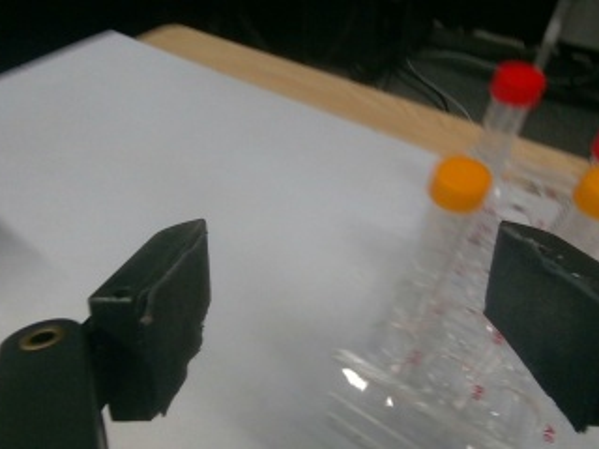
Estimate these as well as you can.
Query: How far does the point at (197, 143) lie from the point of view of this shot? Give it in m.
Result: 0.369 metres.
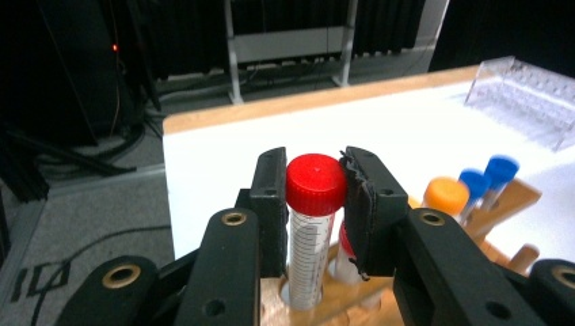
Query: How far does the point at (90, 201) lie from the point of view of this shot? Give it in m.
Result: 1.203 metres.
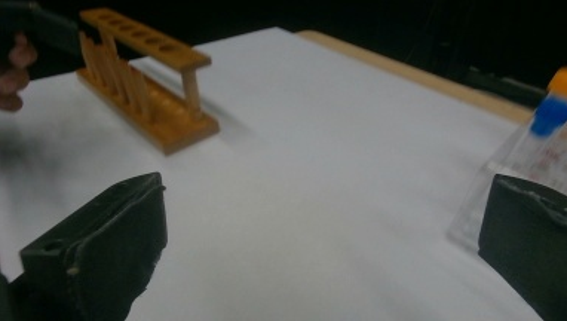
Query: How far does the point at (149, 223) lie from the point of view of this shot? Give it in m.
Result: 0.077 metres.
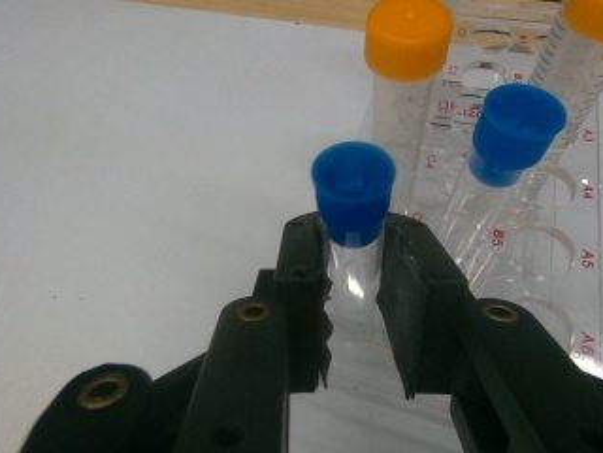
Query: How far does the point at (479, 27) lie from the point of view of this shot? Give it in m.
Result: 0.168 metres.
